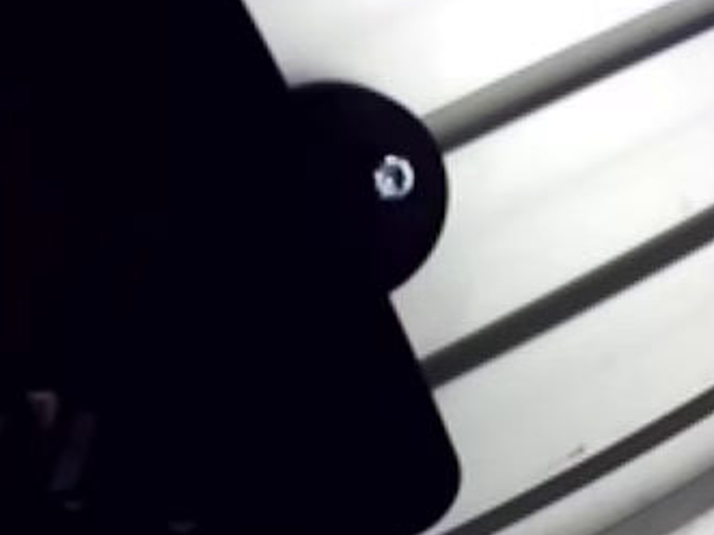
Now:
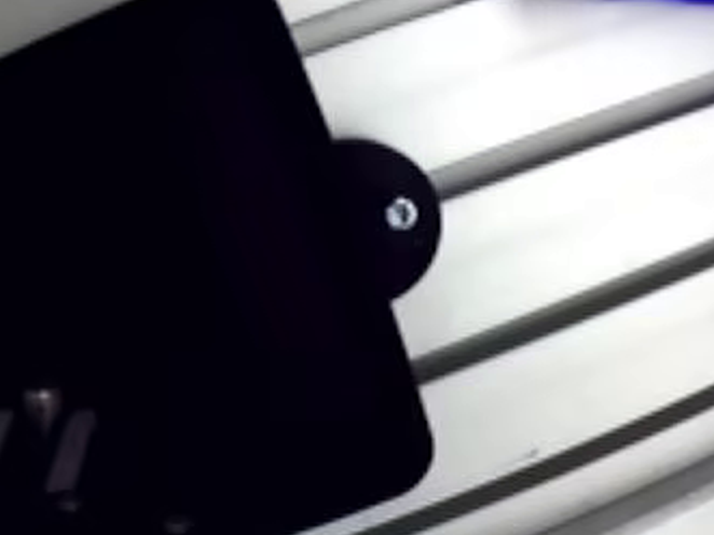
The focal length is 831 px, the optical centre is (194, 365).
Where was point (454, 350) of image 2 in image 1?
[477, 339]
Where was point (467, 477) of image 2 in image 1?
[505, 487]
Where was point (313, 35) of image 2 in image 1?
out of view
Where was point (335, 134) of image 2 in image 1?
[293, 80]
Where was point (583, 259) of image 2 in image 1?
[627, 209]
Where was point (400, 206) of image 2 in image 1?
[391, 167]
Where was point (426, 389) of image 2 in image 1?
[444, 393]
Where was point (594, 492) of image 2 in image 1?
[652, 485]
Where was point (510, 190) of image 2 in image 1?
[530, 130]
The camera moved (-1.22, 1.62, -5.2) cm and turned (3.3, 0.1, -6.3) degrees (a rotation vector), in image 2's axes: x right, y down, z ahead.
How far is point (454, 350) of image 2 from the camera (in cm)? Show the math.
Match in image 1: (477, 339)
Lens distortion: too large to triangulate
Depth by eye: about 23.8 cm
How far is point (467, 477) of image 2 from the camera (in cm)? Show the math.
Match in image 1: (505, 487)
Lens distortion: too large to triangulate
Depth by eye: about 24.8 cm
